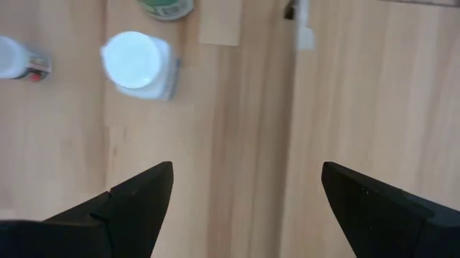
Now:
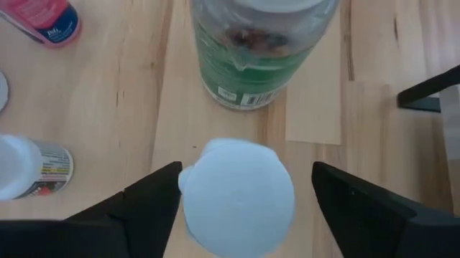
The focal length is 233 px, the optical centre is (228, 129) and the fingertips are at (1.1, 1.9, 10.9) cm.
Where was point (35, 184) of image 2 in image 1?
[28, 70]
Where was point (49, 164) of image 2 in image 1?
[34, 57]
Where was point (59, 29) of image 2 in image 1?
out of view
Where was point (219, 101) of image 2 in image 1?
[148, 13]
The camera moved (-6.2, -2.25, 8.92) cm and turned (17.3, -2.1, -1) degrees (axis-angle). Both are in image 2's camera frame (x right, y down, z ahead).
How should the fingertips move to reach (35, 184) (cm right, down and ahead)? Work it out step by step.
Same point in image 1: (28, 70)
Lens distortion: small
Corrected for the turn = (28, 70) rotated by (-17.3, 2.1, 1) degrees = (49, 139)
Shift in y = 139 - 184 = -45 px
Pixels from centre = 139 - 129 = 10 px
Depth = (focal length × move down - pixels from centre × move ahead) / shift = (233 × (-2.25) - 10 × 8.92) / (-45) = (-524.25 - 89.2) / (-45) = -613.45 / (-45) = 13.6 cm
Right of the camera ≈ -11.4 cm
Down from the camera ≈ 3.3 cm
Offset = (right, down, depth) - fingertips = (-11.4, 3.3, 13.6) - (1.1, 1.9, 10.9) = (-12.5, 1.4, 2.7) cm
Between the fingers? no
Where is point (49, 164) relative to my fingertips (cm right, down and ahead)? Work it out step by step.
Same point in image 1: (34, 57)
Lens distortion: small
Corrected for the turn = (34, 57) rotated by (-17.3, 2.1, 1) degrees = (57, 127)
Shift in y = 127 - 164 = -37 px
Pixels from centre = 127 - 129 = -2 px
Depth = (focal length × move down - pixels from centre × move ahead) / shift = (233 × (-2.25) - (-2) × 8.92) / (-37) = (-524.25 - (-17.84)) / (-37) = -506.41 / (-37) = 13.7 cm
Right of the camera ≈ -10.7 cm
Down from the camera ≈ 2.1 cm
Offset = (right, down, depth) - fingertips = (-10.7, 2.1, 13.7) - (1.1, 1.9, 10.9) = (-11.8, 0.2, 2.8) cm
Between the fingers? no
